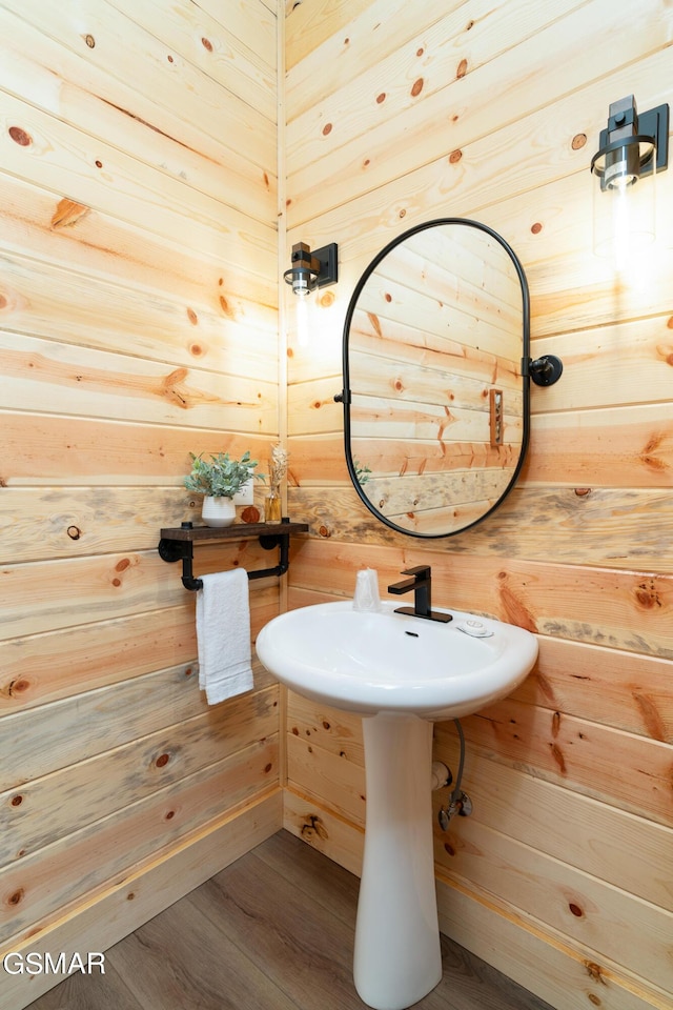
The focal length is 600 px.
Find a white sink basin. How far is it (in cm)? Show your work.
Position in the image: (395, 659)
Endpoints: (257, 650), (530, 669)
Size in pixels = √((530 − 257)² + (669 − 650)²) = 274 px
Actual size ≈ 54.5 cm
Depth = focal length × actual size ÷ size in pixels = 600 × 54.5 ÷ 274 = 119.3 cm
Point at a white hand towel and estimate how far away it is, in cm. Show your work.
Position in the image: (224, 634)
Endpoints: (222, 701), (224, 571)
Size in pixels = √((224 − 222)² + (701 − 571)²) = 130 px
Actual size ≈ 31.7 cm
Depth = focal length × actual size ÷ size in pixels = 600 × 31.7 ÷ 130 = 146.3 cm
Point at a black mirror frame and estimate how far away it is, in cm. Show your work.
Position in the image: (347, 369)
Endpoints: (420, 537), (448, 218)
Size in pixels = √((448 − 420)² + (537 − 218)²) = 320 px
Actual size ≈ 81.2 cm
Depth = focal length × actual size ÷ size in pixels = 600 × 81.2 ÷ 320 = 152.2 cm
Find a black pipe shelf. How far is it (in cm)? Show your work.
Position in the image: (198, 534)
Endpoints: (158, 549), (307, 530)
Size in pixels = √((307 − 158)² + (549 − 530)²) = 150 px
Actual size ≈ 36.1 cm
Depth = focal length × actual size ÷ size in pixels = 600 × 36.1 ÷ 150 = 144.4 cm
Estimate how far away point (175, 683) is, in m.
1.459
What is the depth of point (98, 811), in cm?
131.9
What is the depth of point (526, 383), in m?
1.212
